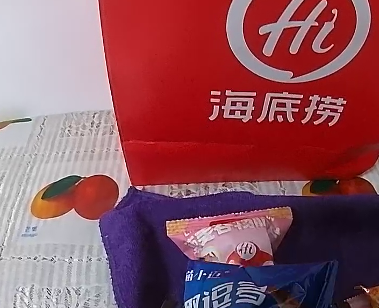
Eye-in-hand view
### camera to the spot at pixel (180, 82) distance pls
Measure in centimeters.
20.5 cm

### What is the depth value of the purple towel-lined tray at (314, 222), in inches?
9.1 in

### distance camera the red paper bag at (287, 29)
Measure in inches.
6.8 in

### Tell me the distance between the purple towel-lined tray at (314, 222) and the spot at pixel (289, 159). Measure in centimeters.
5.7 cm

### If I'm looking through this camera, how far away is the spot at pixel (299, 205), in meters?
0.229 m

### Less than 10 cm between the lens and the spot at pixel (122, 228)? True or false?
false

